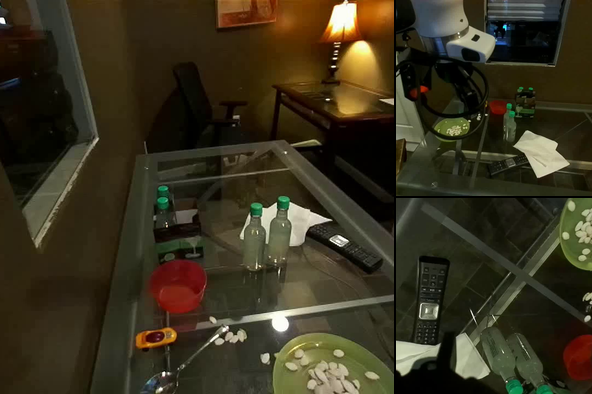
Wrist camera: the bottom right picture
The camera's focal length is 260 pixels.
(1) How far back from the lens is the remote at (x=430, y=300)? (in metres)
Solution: about 0.453 metres
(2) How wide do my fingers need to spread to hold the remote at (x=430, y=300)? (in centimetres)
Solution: about 4.6 centimetres
